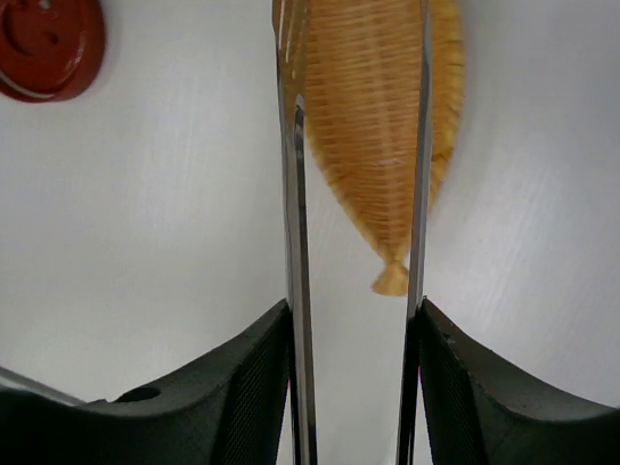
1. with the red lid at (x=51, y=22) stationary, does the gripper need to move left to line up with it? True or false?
true
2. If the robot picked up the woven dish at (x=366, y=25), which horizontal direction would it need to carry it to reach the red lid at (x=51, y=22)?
left
